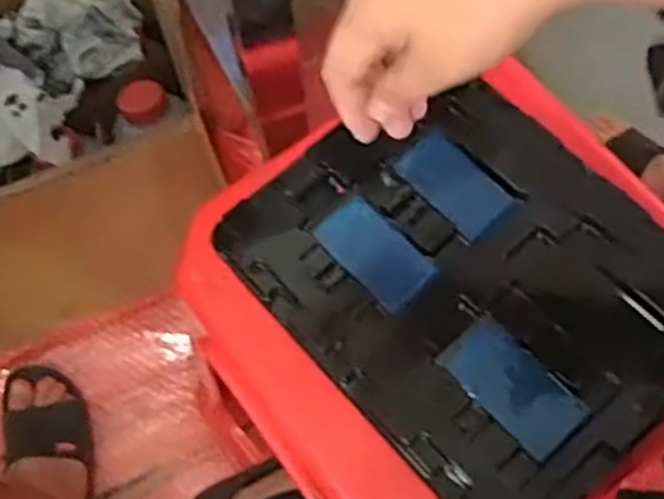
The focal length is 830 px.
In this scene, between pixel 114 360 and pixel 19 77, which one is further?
pixel 114 360

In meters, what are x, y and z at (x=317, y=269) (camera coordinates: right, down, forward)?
(-0.009, 0.013, 0.539)

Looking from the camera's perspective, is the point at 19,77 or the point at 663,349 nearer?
the point at 663,349

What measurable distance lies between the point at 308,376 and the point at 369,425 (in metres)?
0.048

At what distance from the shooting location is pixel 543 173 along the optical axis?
557mm

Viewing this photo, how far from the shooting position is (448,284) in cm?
53.4

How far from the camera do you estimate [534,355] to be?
20.19 inches

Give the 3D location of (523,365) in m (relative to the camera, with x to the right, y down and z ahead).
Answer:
(0.117, 0.071, 0.510)

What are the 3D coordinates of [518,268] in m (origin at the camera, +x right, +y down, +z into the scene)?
(0.120, 0.012, 0.536)

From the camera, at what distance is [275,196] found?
1.839 feet

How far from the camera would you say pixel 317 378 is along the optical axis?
51.9cm

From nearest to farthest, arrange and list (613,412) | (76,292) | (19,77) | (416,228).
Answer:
(613,412) → (416,228) → (19,77) → (76,292)

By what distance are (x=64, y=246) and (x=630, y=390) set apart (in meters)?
0.666

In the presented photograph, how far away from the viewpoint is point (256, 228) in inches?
21.72

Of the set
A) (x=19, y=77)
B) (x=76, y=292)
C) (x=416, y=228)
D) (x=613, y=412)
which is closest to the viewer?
(x=613, y=412)

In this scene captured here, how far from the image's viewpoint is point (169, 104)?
2.923 ft

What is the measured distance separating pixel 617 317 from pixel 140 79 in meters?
0.574

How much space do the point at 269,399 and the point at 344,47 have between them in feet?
0.857

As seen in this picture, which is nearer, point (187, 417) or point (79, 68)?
point (79, 68)

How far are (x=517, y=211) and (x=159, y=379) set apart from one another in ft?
2.020

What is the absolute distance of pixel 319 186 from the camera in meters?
0.562

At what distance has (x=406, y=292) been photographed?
532 mm
